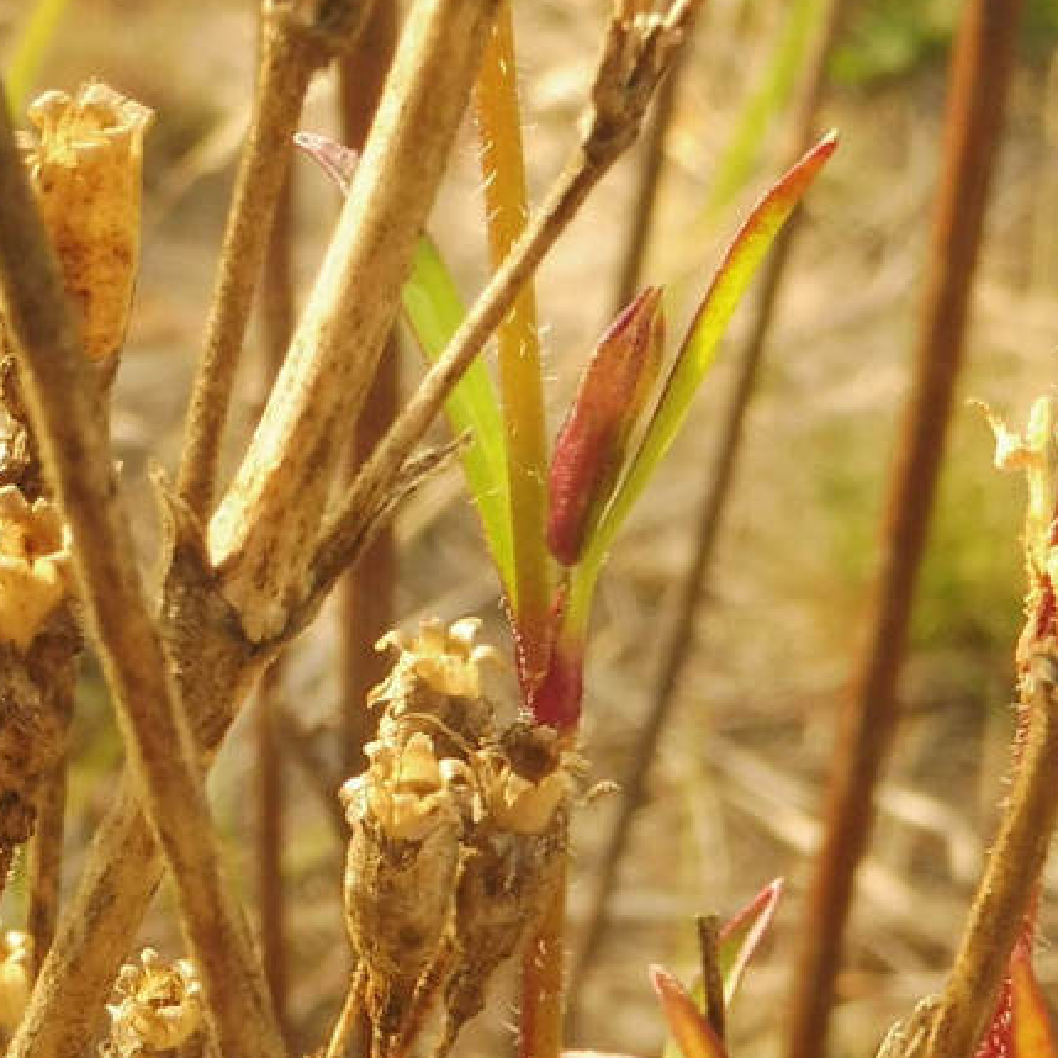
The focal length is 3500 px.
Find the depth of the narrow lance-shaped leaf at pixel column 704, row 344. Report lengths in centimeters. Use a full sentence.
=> Measured from the camera, the narrow lance-shaped leaf at pixel column 704, row 344 is 13.4 centimeters away.
